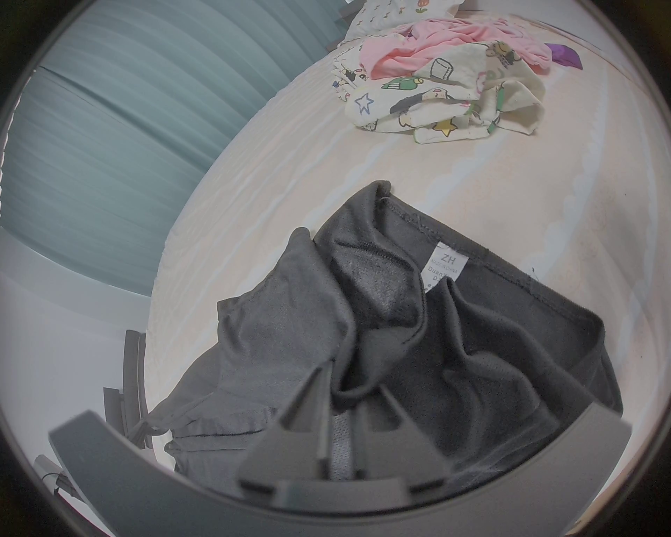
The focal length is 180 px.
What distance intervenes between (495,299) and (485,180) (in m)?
0.081

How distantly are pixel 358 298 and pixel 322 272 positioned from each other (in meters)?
0.033

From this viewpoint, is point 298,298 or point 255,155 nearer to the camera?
point 298,298

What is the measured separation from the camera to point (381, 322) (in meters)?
0.114

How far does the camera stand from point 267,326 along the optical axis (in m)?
0.162

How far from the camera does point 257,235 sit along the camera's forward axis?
0.212m

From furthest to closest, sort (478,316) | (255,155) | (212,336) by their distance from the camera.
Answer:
1. (255,155)
2. (212,336)
3. (478,316)

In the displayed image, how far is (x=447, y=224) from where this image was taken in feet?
0.331

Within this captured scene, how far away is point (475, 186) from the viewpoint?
0.097 metres

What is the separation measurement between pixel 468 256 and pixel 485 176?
2.53 inches

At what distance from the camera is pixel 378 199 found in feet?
0.423

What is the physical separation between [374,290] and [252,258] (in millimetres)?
149

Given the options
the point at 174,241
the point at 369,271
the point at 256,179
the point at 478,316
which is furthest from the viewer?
the point at 174,241

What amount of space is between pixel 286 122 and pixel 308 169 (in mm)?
261

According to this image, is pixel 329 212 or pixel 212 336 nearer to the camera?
pixel 329 212

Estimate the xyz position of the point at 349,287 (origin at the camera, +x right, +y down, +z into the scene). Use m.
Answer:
(0.011, 0.014, 0.135)

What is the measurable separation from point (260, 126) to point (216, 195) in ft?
1.012

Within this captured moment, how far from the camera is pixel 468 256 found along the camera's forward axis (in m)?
0.087

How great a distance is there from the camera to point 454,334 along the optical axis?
0.085 meters

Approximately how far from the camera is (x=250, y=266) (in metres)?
0.199

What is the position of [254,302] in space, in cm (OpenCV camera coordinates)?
(-8.5, 3.6, 18.2)

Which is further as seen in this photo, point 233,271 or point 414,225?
point 233,271

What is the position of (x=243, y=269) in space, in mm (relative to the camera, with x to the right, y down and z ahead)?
(-110, 1, 204)
